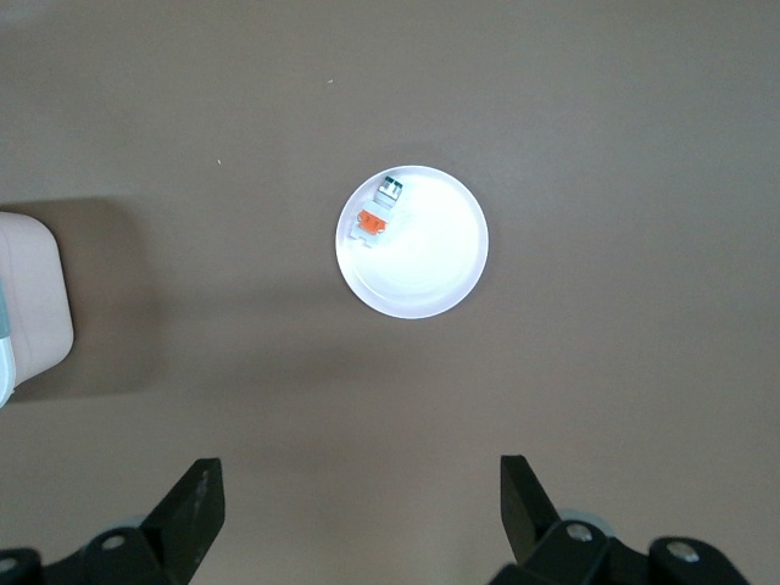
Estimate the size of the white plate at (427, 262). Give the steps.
Real size ~ 18.4 cm
Edge pixels: (358, 296), (466, 188)
Apparent size = sqrt((466 - 358)**2 + (296 - 188)**2) = 153 px
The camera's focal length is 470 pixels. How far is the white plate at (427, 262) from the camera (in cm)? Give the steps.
Depth = focal length * real size / apparent size = 470 * 18.4 / 153 = 56.5 cm
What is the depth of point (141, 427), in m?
0.629
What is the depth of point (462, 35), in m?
0.552
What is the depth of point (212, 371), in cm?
61.6
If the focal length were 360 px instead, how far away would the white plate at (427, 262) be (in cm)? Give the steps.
Depth = focal length * real size / apparent size = 360 * 18.4 / 153 = 43.3 cm
